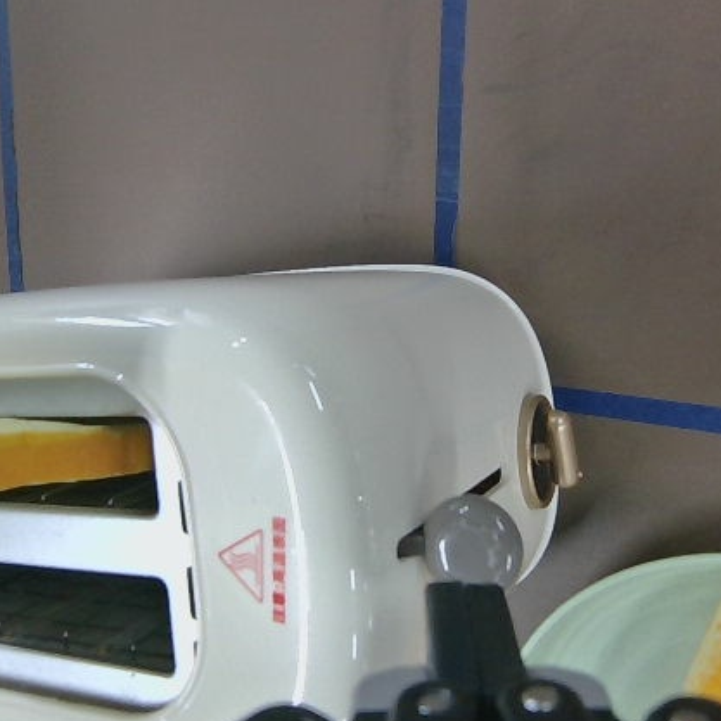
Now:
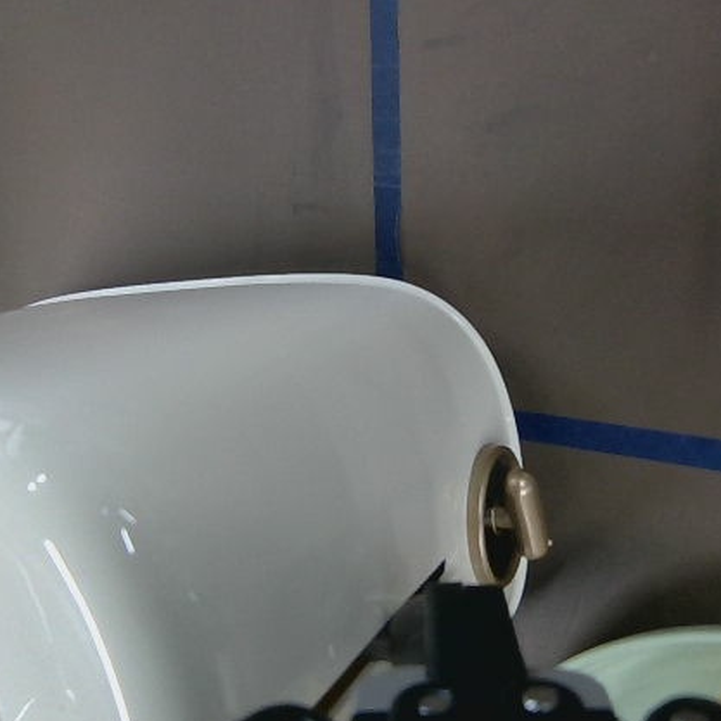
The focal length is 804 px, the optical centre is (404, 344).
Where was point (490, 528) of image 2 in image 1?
[533, 459]
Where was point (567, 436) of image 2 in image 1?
[589, 406]
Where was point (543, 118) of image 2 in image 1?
[578, 150]
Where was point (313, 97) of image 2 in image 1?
[388, 128]
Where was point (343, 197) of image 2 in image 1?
[408, 210]
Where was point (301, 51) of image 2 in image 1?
[380, 91]
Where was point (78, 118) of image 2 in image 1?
[177, 139]
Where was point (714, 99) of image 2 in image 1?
[713, 139]
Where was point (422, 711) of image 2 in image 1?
on the gripper
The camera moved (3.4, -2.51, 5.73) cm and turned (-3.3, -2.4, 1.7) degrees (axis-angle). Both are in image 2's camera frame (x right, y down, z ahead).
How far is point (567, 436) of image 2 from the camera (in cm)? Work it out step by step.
Match in image 1: (589, 406)
Lens distortion: small
Corrected for the turn = (589, 406) rotated by (3.3, 2.4, -1.7) degrees = (625, 354)
Parallax in y = 354 - 436 = -82 px
Pixels from centre = 354 - 344 = 10 px
Depth = (focal length * move down - pixels from centre * move ahead) / parallax = (804 * (-2.51) - 10 * 5.73) / (-82) = (-2018.04 - 57.3) / (-82) = -2075.34 / (-82) = 25.3 cm
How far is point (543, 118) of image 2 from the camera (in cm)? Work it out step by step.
Match in image 1: (578, 150)
Lens distortion: small
Corrected for the turn = (578, 150) rotated by (3.3, 2.4, -1.7) degrees = (610, 92)
Parallax in x = 610 - 543 = 67 px
Pixels from centre = 610 - 404 = 206 px
Depth = (focal length * move right - pixels from centre * move ahead) / parallax = (804 * 3.4 - 206 * 5.73) / 67 = (2733.6 - 1180.38) / 67 = 1553.22 / 67 = 23.2 cm
